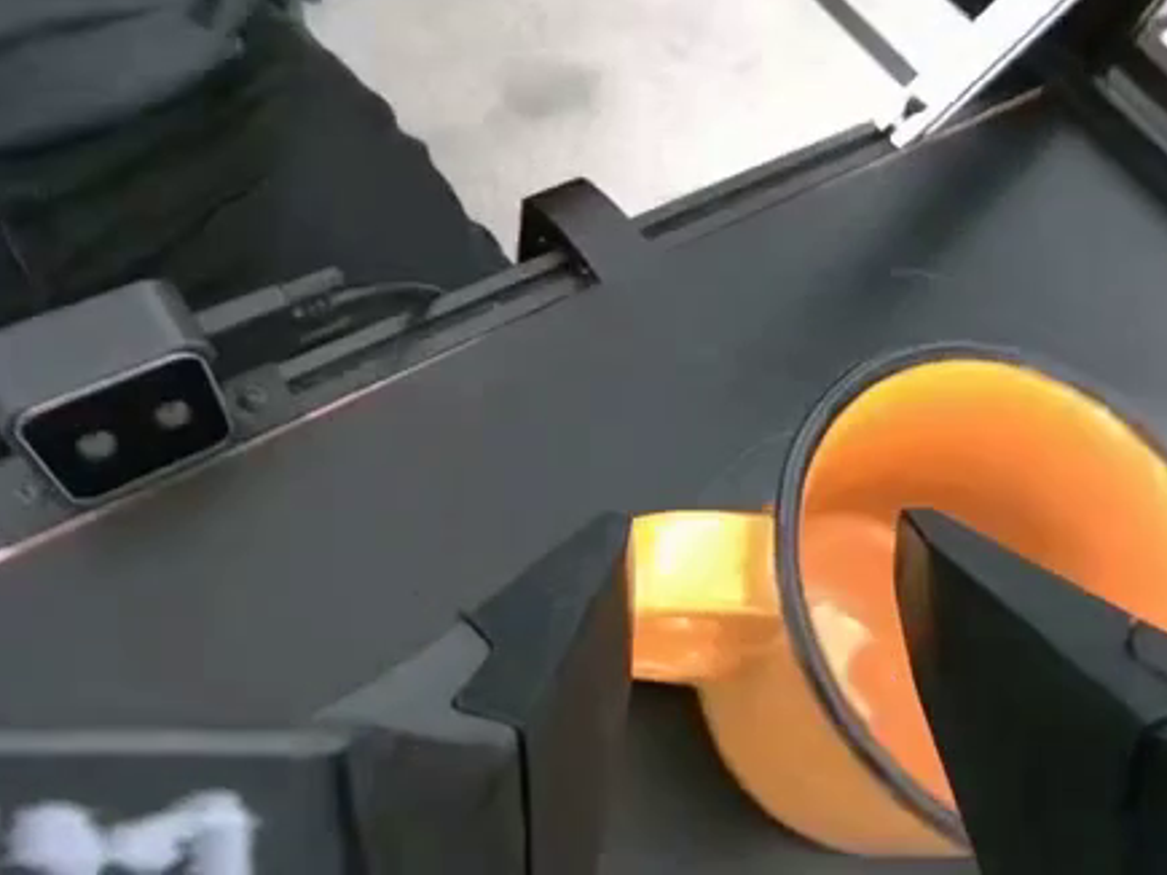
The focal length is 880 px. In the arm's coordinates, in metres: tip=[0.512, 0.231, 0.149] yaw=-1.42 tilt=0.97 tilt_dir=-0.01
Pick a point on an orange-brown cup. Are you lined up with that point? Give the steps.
Orange-brown cup: at (1039, 468)
Spot straight below the gripper: (595, 766)
Error right in the picture ≈ 0.087 m
Error up in the picture ≈ 0.053 m
Picture right, in the arm's axes = (cos(yaw), sin(yaw)) = (cos(-1.42), sin(-1.42)) = (0.150, -0.989)
Picture up, in the arm's axes = (-sin(yaw), cos(yaw)) = (0.989, 0.150)
Move = error right * picture right + error up * picture up = 0.087 * (0.150, -0.989) + 0.053 * (0.989, 0.150) = (0.065, -0.078) m
Goal = tip + move = (0.512, 0.231) + (0.065, -0.078) = (0.577, 0.153) m
Distance to move = sqrt(0.065^2 + (-0.078)^2) = 0.102 m
Lined up (within 0.02 m)? 0.102 >= 0.02, so no
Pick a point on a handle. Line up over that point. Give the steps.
Handle: at (690, 578)
Spot straight below the gripper: (595, 766)
Error right in the picture ≈ 0.006 m
Error up in the picture ≈ 0.019 m
Picture right, in the arm's axes = (cos(yaw), sin(yaw)) = (cos(-1.42), sin(-1.42)) = (0.150, -0.989)
Picture up, in the arm's axes = (-sin(yaw), cos(yaw)) = (0.989, 0.150)
Move = error right * picture right + error up * picture up = 0.006 * (0.150, -0.989) + 0.019 * (0.989, 0.150) = (0.020, -0.003) m
Goal = tip + move = (0.512, 0.231) + (0.020, -0.003) = (0.532, 0.228) m
Distance to move = sqrt(0.020^2 + (-0.003)^2) = 0.02022 m
Lined up already (within 0.02 m)? 0.02022 >= 0.02, so no
